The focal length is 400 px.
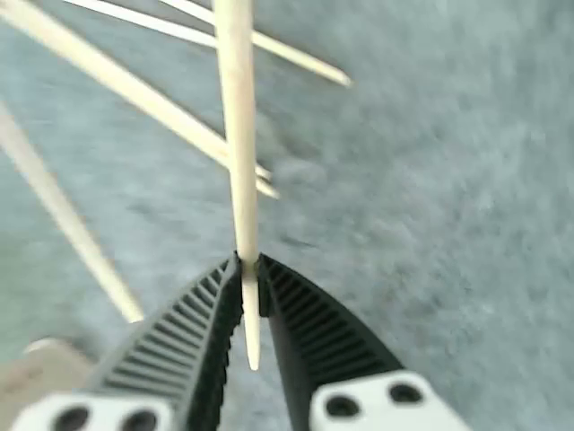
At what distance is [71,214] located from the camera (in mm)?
254

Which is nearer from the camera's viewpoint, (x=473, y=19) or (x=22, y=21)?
(x=473, y=19)

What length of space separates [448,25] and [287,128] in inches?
3.62

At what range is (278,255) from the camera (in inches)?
9.06

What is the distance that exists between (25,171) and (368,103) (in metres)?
0.215

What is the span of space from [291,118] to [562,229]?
0.147 meters

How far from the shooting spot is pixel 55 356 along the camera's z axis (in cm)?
24.9

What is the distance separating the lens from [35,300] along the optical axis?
26.6cm

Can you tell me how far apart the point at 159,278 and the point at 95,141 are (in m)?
0.091

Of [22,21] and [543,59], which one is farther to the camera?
[22,21]

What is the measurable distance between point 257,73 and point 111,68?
8.6 centimetres

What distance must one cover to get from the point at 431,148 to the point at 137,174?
16.7cm

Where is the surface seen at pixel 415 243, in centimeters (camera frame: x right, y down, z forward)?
(6.9, 1.4, 21.5)

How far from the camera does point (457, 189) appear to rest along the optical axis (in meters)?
0.207

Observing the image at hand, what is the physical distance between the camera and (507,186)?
0.203 metres

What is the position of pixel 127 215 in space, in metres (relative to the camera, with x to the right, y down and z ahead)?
(-0.096, -0.001, 0.247)

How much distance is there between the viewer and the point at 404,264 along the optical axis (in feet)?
0.712

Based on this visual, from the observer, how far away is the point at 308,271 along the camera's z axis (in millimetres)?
228

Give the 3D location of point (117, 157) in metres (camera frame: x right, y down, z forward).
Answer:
(-0.100, -0.036, 0.242)

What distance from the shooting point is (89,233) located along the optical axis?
253mm
